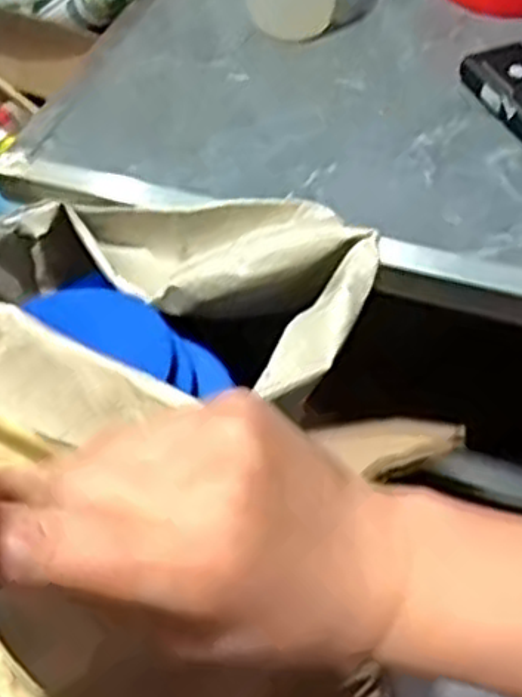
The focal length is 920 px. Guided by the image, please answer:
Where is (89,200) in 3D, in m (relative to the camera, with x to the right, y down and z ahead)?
(-0.143, -0.124, 0.782)

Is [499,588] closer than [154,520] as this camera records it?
No

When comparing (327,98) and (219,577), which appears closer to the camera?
(219,577)

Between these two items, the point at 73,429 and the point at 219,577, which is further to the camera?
the point at 73,429

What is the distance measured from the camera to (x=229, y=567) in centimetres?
24.8

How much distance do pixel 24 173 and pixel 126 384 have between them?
1.043 feet

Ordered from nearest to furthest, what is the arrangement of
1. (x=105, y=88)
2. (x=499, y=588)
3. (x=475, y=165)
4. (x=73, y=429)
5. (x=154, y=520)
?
(x=154, y=520)
(x=499, y=588)
(x=73, y=429)
(x=475, y=165)
(x=105, y=88)

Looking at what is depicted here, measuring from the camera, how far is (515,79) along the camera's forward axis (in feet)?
2.636

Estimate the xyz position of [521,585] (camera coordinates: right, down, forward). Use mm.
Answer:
(82, 75, 289)

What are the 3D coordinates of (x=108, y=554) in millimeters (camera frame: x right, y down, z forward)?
(-38, 52, 239)

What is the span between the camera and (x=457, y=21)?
89.3 centimetres

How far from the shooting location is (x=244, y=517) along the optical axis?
0.249 meters

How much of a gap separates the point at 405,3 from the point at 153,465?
797 millimetres

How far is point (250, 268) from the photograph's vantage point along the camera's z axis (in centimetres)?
69.3

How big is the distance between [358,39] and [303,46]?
0.061 meters

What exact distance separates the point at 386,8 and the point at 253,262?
399mm

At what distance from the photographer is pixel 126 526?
24.4cm

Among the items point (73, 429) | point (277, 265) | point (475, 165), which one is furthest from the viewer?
point (475, 165)

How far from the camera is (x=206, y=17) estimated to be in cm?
90.4

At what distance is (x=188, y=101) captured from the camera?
2.707 feet

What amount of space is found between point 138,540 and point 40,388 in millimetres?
383

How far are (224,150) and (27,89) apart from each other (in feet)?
2.008

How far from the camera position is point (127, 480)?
26.1cm
